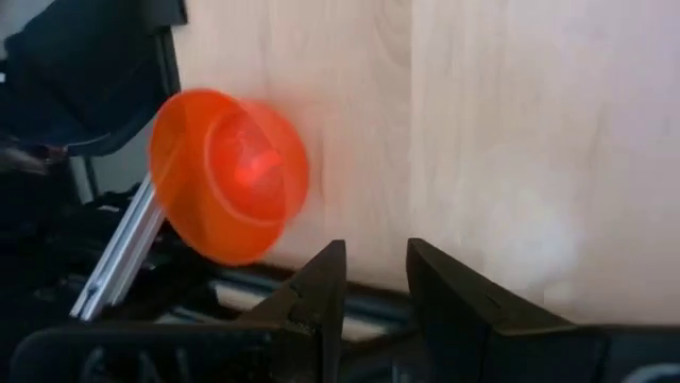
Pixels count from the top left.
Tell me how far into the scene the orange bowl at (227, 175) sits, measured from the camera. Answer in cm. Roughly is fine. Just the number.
29
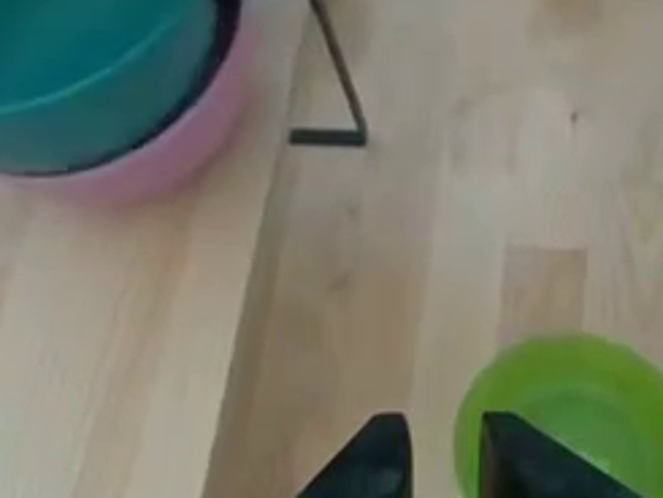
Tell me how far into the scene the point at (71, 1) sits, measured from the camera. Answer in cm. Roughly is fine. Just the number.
41
